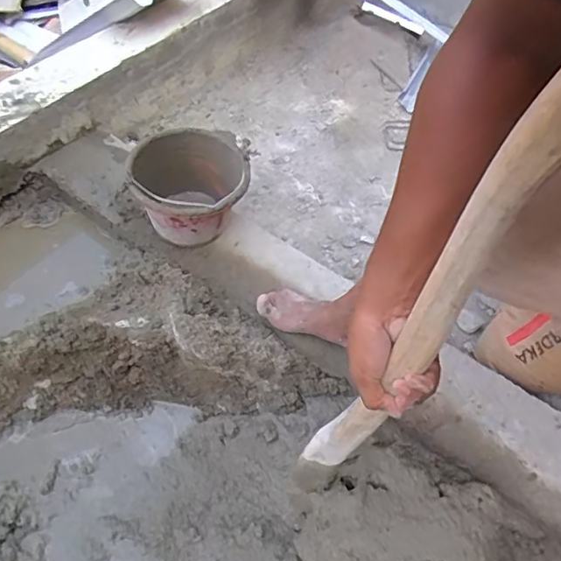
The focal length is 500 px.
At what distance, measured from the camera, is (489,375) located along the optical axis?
96.9cm

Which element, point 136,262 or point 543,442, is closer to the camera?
point 543,442

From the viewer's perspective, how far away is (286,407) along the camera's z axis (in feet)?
3.09

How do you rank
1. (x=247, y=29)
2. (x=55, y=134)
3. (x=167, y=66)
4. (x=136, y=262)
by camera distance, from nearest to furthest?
(x=136, y=262) < (x=55, y=134) < (x=167, y=66) < (x=247, y=29)

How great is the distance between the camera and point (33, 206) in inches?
46.70

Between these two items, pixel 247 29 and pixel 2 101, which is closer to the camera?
pixel 2 101

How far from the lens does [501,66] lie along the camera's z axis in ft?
1.17

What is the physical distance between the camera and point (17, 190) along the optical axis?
1.16 meters

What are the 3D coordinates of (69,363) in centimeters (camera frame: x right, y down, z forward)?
(-38.2, 15.0, 88.9)

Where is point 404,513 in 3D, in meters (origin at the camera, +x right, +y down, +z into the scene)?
(0.158, 0.298, 0.653)

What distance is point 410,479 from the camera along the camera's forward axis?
0.69 meters

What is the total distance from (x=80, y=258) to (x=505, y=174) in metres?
1.04

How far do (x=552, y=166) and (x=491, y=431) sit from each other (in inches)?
29.97

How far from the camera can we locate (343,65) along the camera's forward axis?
5.748 feet

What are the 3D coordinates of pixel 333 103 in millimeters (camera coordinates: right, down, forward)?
(171, -584, 1644)

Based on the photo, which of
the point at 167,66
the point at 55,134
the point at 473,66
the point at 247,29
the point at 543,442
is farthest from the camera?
the point at 247,29

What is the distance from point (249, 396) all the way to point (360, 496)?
1.089ft

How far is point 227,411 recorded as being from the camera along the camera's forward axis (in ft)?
3.13

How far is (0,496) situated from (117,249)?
0.53 meters

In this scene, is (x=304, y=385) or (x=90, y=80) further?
(x=90, y=80)

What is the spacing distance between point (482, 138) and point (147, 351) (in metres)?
0.69

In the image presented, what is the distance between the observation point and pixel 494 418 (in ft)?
3.04

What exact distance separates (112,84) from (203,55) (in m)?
0.34
